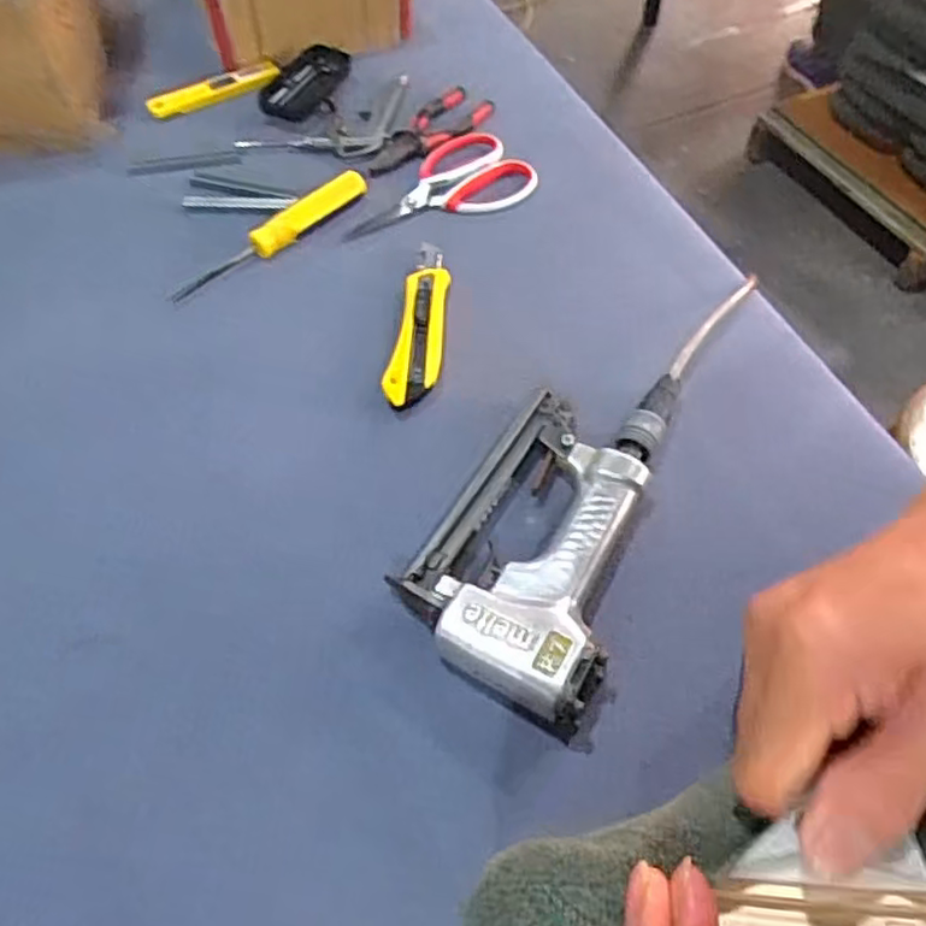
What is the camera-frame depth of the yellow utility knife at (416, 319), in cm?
62.4
